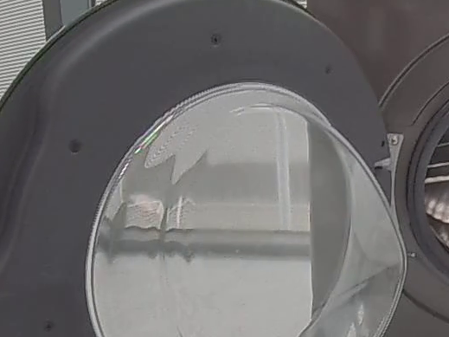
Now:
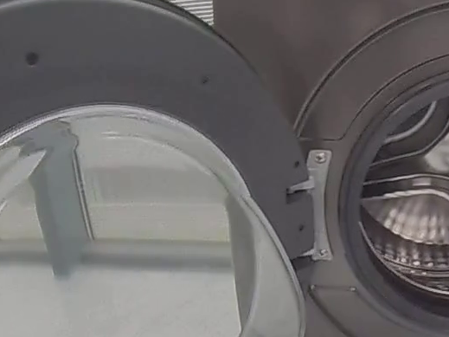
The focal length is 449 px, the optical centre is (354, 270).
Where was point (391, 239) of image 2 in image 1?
[433, 220]
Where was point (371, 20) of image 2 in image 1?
[441, 27]
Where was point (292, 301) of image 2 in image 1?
[397, 255]
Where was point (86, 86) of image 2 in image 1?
[249, 67]
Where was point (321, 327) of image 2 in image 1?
hidden
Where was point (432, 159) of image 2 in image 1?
out of view
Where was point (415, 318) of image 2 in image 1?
out of view
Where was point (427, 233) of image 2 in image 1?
out of view
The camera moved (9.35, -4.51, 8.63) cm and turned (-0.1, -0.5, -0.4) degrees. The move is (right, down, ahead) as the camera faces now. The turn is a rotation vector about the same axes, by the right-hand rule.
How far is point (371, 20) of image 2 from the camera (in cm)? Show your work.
Match in image 1: (441, 27)
Lens distortion: too large to triangulate
Depth by eye: about 40.6 cm
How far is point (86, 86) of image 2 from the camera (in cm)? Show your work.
Match in image 1: (249, 67)
Lens distortion: too large to triangulate
Depth by eye: about 25.3 cm
